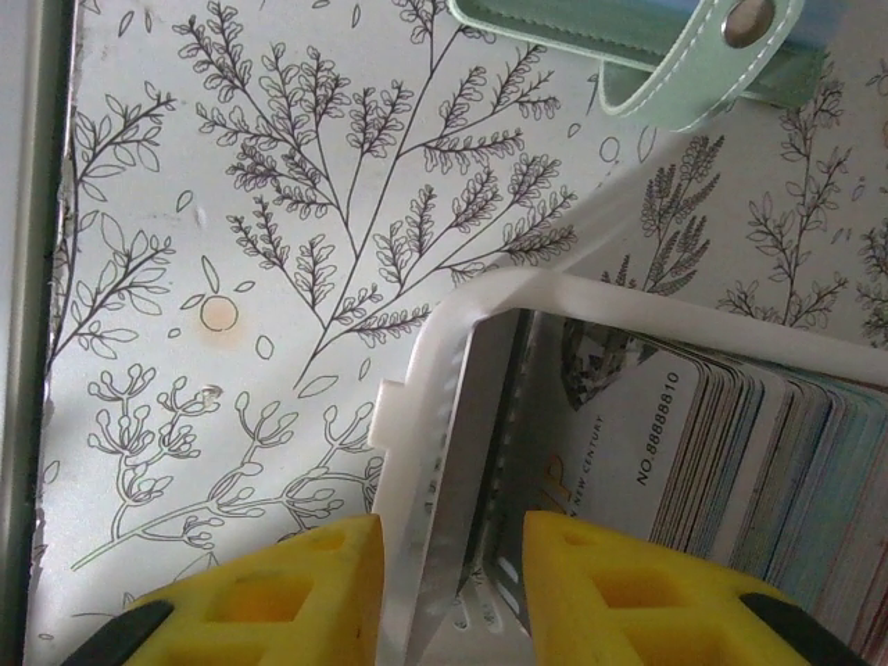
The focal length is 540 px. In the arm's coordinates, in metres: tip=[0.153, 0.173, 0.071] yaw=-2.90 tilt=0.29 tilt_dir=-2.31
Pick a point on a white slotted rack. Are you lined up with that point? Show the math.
White slotted rack: pixel (441, 364)
Where the gripper would land: (431, 484)
Gap right in the picture: about 0.002 m
Gap up in the picture: about 0.025 m
Picture right, in the arm's axes = (cos(yaw), sin(yaw)) = (cos(-2.90), sin(-2.90)) = (-0.971, -0.239)
Picture up, in the arm's axes = (-sin(yaw), cos(yaw)) = (0.239, -0.971)
Move = gap right * picture right + gap up * picture up = 0.002 * (-0.971, -0.239) + 0.025 * (0.239, -0.971) = (0.004, -0.025) m
New position = tip + move = (0.153, 0.173) + (0.004, -0.025) = (0.157, 0.148) m
Length of the move = sqrt(0.004^2 + (-0.025)^2) = 0.025 m
Lined up (within 0.02 m)? 0.025 >= 0.02, so no
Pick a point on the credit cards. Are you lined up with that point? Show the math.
Credit cards: pixel (749, 444)
Where the gripper would land: (431, 484)
Gap right in the picture: about 0.063 m
Gap up in the picture: about 0.007 m
Picture right, in the arm's axes = (cos(yaw), sin(yaw)) = (cos(-2.90), sin(-2.90)) = (-0.971, -0.239)
Picture up, in the arm's axes = (-sin(yaw), cos(yaw)) = (0.239, -0.971)
Move = gap right * picture right + gap up * picture up = 0.063 * (-0.971, -0.239) + 0.007 * (0.239, -0.971) = (-0.059, -0.022) m
New position = tip + move = (0.153, 0.173) + (-0.059, -0.022) = (0.094, 0.151) m
Length of the move = sqrt((-0.059)^2 + (-0.022)^2) = 0.063 m
Lined up (within 0.02 m)? 0.063 >= 0.02, so no
